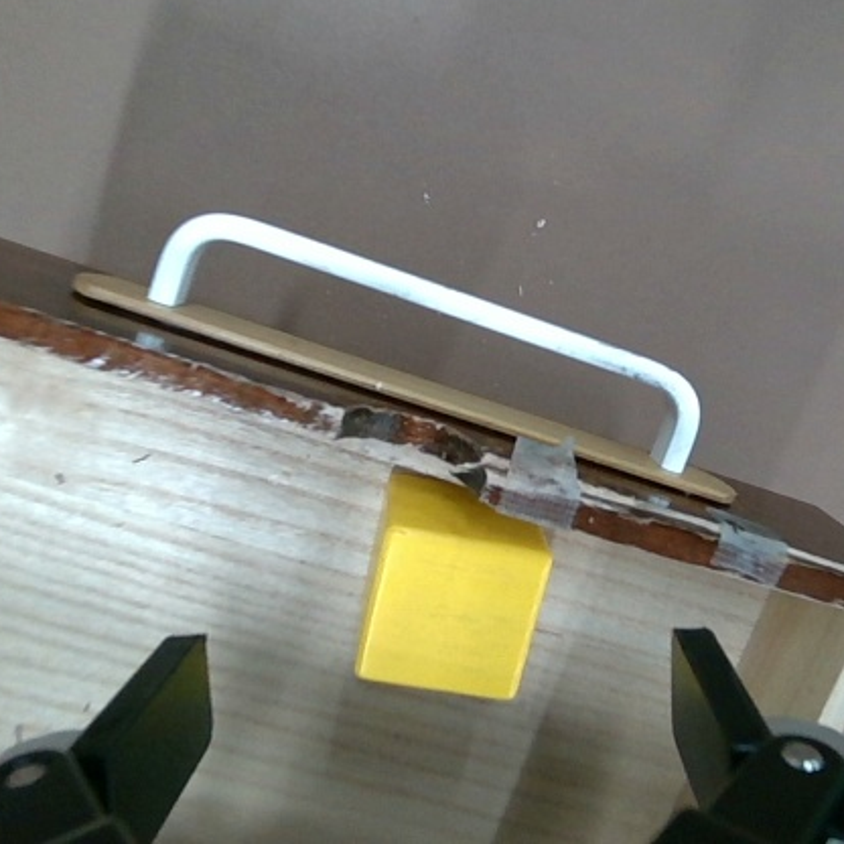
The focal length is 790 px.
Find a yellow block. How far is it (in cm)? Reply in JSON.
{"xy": [459, 571], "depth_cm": 22.4}
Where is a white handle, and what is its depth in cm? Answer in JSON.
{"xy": [179, 254], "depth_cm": 21.8}
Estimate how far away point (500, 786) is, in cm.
29.1
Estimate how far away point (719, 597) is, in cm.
28.6
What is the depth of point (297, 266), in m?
0.364
